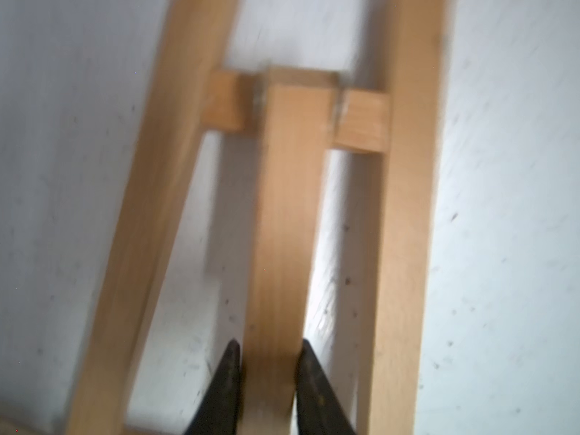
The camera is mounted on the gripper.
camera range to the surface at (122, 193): 10.4 centimeters
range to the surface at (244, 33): 9.0 centimeters
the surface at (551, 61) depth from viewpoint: 9.9 centimeters
